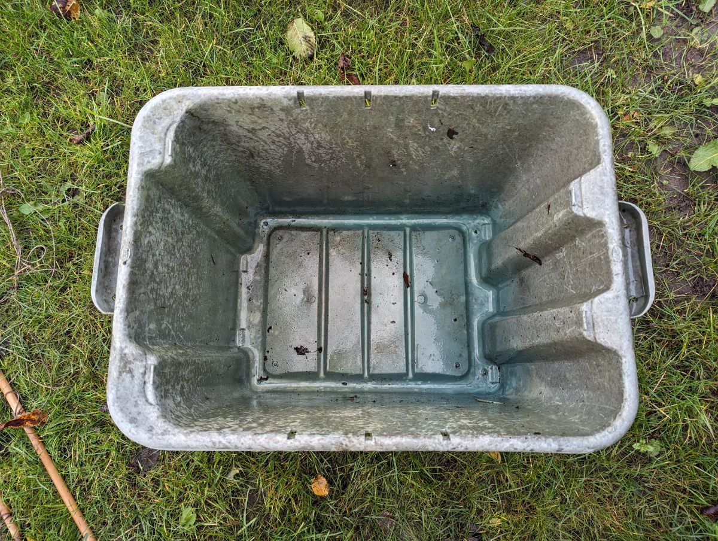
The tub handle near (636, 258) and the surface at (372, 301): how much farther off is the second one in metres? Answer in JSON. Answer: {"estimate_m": 0.147}
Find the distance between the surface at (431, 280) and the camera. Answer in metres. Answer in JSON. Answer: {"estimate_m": 0.667}
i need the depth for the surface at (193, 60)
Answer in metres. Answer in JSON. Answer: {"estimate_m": 0.741}
